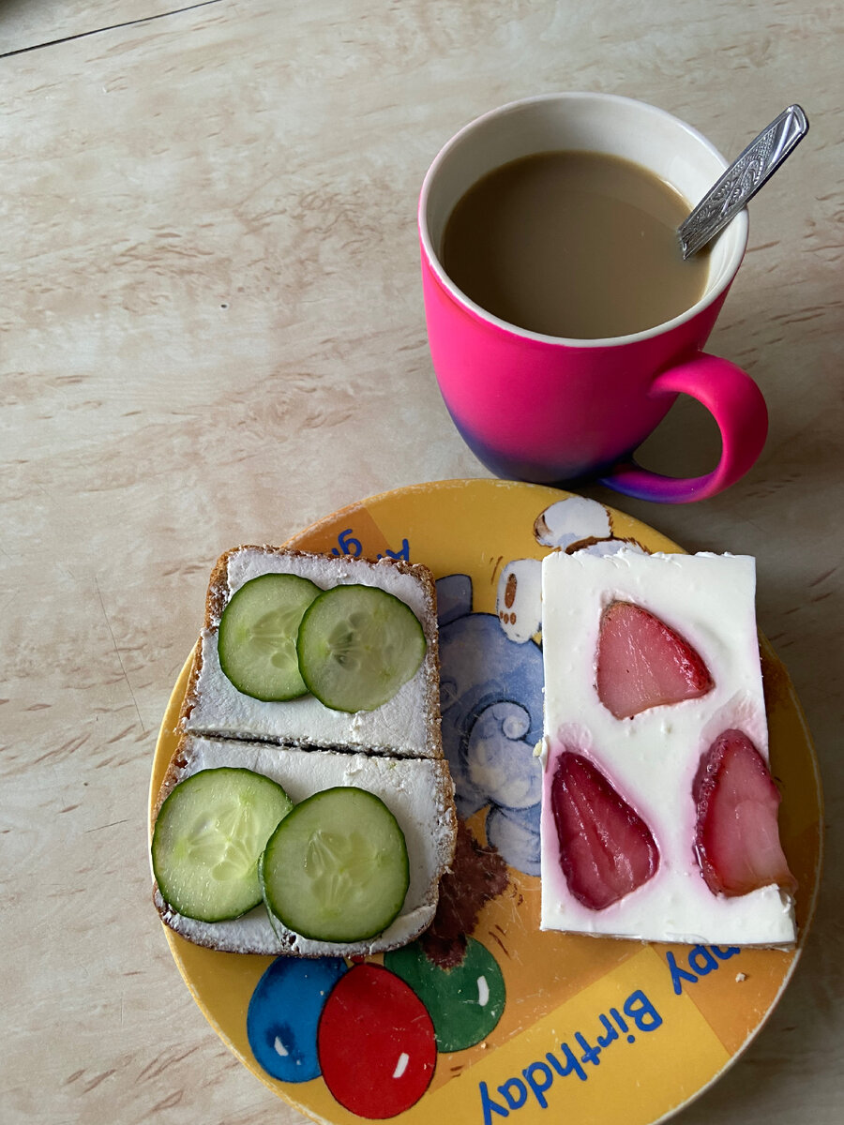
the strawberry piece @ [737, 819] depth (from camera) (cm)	37
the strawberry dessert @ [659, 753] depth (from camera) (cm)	38
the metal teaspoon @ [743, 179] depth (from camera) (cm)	35
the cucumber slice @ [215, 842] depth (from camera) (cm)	38
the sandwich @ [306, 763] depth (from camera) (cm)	39
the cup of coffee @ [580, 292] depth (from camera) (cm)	37
